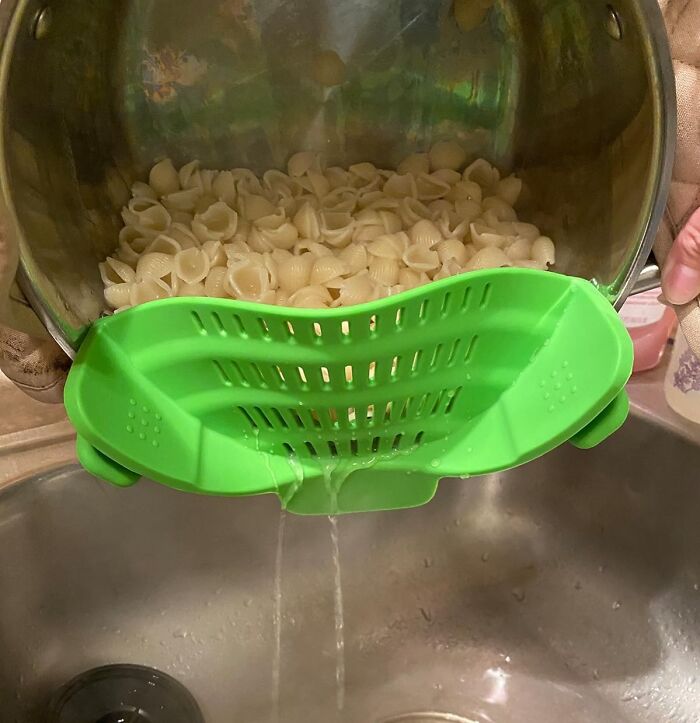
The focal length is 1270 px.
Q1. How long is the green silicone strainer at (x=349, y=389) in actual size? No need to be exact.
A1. Probably 26 cm.

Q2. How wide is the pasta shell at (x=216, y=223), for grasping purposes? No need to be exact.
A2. Somewhere near 2 cm.

